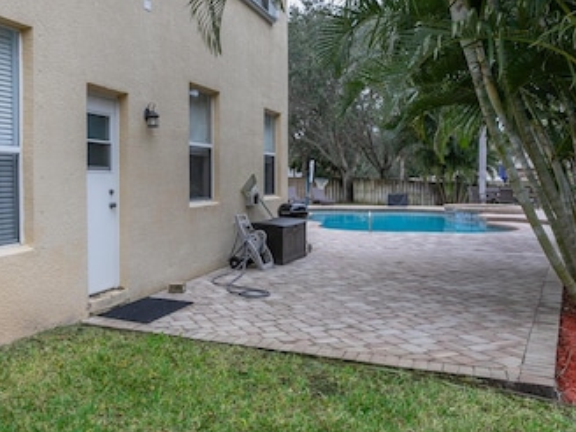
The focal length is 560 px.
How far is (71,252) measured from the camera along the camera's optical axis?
17.4ft

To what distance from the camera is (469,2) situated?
5.93 metres

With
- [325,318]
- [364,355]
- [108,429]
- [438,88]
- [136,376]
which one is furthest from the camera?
[438,88]

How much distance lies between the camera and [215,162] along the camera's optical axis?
8.80 metres

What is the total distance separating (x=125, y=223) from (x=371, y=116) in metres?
25.5

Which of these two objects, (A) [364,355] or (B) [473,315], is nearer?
(A) [364,355]

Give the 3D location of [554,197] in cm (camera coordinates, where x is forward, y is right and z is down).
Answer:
(618, 264, -19)

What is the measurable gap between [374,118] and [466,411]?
87.7 feet

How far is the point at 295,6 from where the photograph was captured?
3100 centimetres

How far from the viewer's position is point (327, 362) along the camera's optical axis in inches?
181

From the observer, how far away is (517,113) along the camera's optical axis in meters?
6.05

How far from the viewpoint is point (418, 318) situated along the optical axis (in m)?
6.06

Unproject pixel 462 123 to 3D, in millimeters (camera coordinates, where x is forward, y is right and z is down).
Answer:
(8101, 2329, -1264)

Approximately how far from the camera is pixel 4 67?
459cm

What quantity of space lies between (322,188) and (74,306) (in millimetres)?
26964

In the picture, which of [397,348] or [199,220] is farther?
[199,220]

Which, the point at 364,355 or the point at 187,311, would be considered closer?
the point at 364,355

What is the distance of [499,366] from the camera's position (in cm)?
452

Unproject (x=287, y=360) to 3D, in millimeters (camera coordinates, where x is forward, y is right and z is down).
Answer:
(4582, -27, 1161)

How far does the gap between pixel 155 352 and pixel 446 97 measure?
4.70 meters

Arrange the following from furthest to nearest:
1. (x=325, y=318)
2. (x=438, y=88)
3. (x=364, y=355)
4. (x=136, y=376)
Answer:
(x=438, y=88), (x=325, y=318), (x=364, y=355), (x=136, y=376)

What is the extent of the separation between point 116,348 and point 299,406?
5.86 ft

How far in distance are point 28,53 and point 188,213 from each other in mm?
3478
